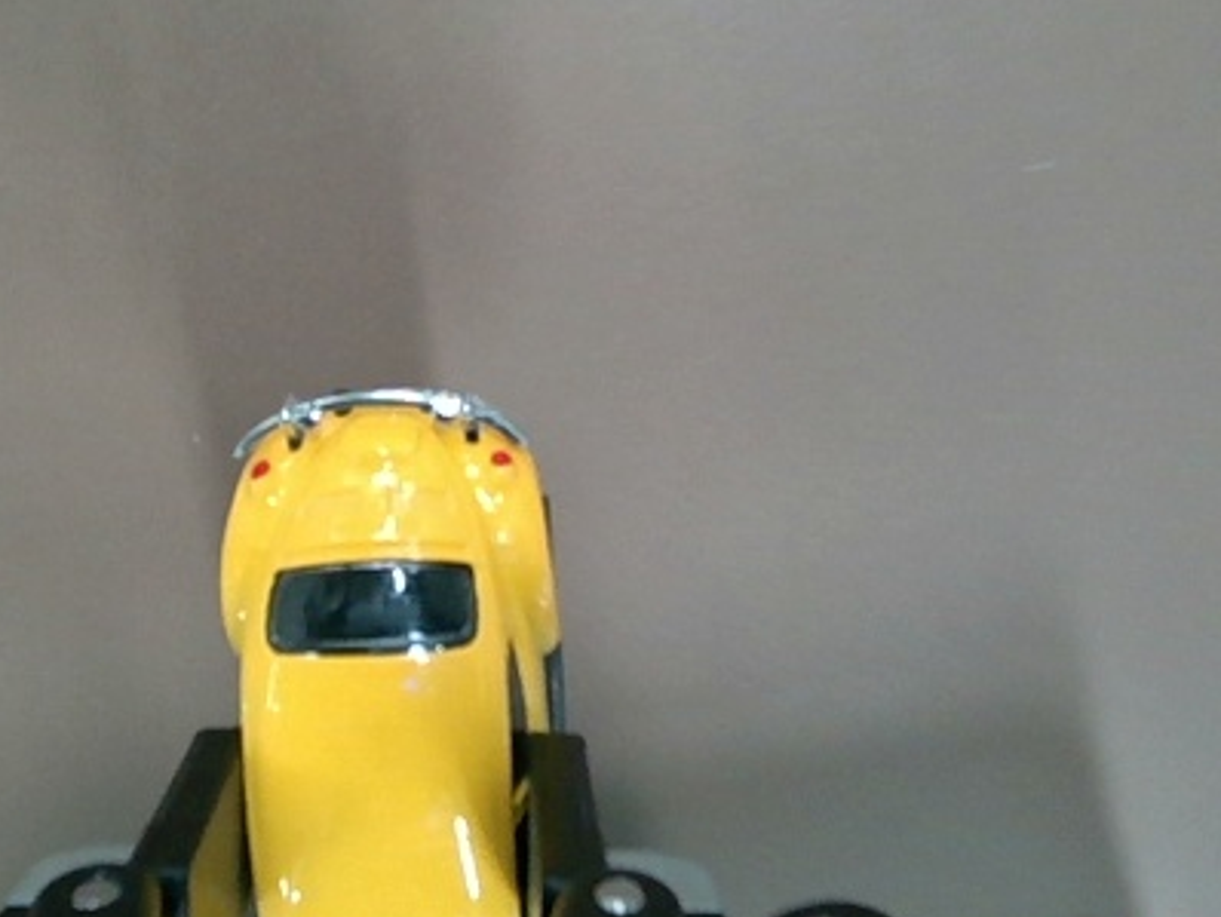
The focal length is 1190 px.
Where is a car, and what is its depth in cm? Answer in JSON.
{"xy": [388, 568], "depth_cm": 14.9}
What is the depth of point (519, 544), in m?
0.158
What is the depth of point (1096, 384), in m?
0.247
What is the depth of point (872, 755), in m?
0.261
